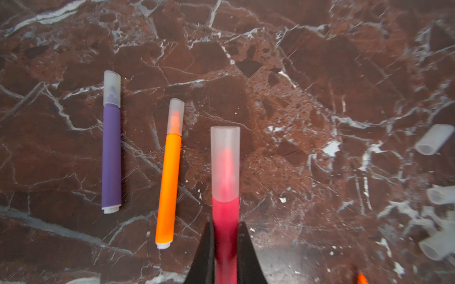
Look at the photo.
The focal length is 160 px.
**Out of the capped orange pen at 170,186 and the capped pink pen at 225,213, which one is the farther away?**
the capped orange pen

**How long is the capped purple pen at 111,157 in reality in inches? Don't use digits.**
five inches

